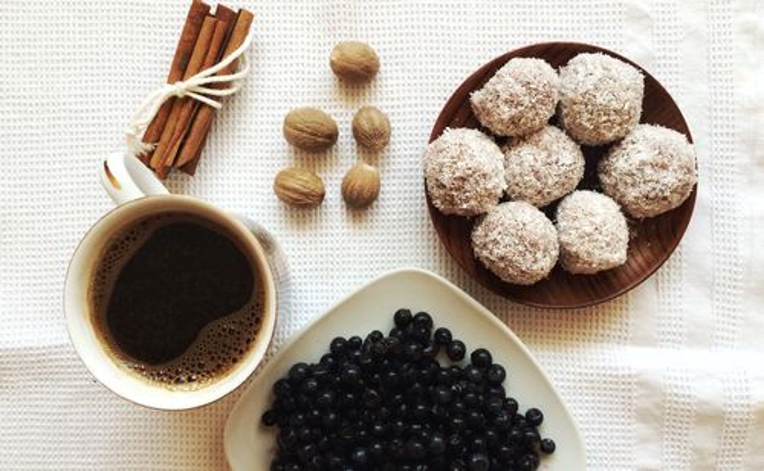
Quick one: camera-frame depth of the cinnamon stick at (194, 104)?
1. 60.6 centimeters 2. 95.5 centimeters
1.
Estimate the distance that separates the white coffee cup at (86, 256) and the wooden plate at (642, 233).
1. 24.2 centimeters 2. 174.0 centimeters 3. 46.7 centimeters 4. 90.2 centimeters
1.
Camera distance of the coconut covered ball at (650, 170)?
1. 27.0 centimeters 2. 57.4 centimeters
2.
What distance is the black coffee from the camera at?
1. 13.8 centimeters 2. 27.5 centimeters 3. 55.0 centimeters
3.
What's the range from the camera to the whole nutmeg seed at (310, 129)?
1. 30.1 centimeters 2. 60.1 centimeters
2.
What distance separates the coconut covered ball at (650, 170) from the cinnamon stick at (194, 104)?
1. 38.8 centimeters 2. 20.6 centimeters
2.
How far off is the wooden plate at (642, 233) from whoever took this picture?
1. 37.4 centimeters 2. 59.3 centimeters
2.
